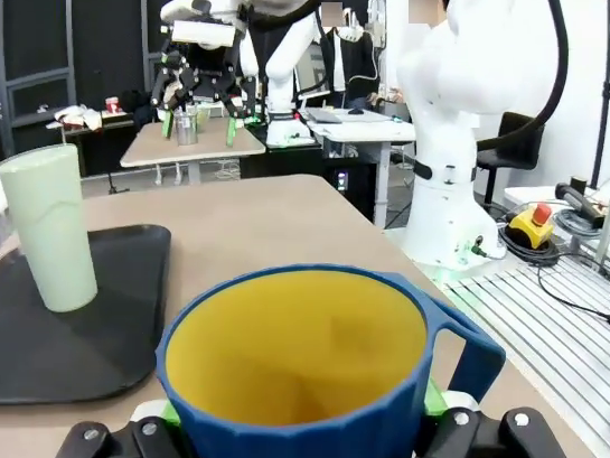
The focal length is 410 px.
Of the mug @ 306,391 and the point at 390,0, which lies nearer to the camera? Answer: Comparing the mug @ 306,391 and the point at 390,0, the smaller distance from the camera belongs to the mug @ 306,391.
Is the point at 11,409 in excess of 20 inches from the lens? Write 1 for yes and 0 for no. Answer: 0
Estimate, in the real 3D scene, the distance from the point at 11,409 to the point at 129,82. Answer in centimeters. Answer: The distance separating the point at 11,409 and the point at 129,82 is roughly 451.5 centimeters.
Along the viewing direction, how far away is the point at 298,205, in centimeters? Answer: In camera coordinates, the point at 298,205 has a depth of 65.8 centimeters.
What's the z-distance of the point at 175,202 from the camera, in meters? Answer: The z-distance from the camera to the point at 175,202 is 0.685 meters.
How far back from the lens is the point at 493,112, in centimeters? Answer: The estimated depth of the point at 493,112 from the camera is 60.2 centimeters.
